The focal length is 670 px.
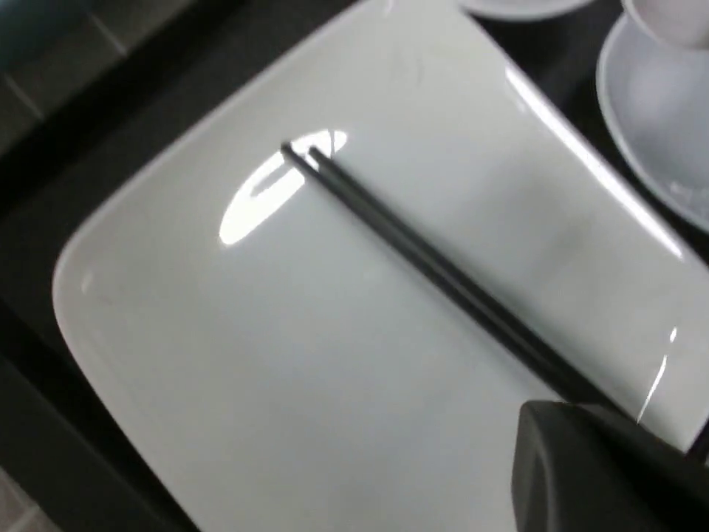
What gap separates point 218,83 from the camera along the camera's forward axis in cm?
30.6

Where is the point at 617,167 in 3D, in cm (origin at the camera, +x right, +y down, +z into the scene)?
(13.2, -5.0, 34.7)

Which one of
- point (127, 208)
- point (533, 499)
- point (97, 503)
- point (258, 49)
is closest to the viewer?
point (533, 499)

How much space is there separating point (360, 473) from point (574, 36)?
0.250 meters

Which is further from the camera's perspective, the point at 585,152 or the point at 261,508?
the point at 585,152

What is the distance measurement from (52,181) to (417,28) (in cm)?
18.5

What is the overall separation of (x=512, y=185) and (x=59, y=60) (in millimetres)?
216

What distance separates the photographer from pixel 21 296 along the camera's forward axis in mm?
264

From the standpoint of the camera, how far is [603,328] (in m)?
0.317

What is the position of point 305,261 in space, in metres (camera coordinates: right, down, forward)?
(-0.022, -0.002, 0.292)

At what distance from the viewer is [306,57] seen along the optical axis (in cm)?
31.2

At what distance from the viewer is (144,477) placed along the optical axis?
242 millimetres

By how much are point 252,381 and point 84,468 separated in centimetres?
7.1

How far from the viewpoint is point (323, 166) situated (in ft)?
1.002

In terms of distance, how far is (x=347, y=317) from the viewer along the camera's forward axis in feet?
0.953

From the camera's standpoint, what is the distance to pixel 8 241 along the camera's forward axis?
0.268 m

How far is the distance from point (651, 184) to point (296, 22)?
0.189 m

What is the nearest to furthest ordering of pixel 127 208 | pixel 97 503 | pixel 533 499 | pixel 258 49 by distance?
pixel 533 499 < pixel 97 503 < pixel 127 208 < pixel 258 49

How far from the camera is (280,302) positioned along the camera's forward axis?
0.285 metres

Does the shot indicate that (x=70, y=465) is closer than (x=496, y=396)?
Yes

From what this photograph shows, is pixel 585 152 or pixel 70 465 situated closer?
pixel 70 465

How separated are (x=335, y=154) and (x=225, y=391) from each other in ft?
0.389

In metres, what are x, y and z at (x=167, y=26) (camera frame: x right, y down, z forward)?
(-0.086, -0.110, 0.304)
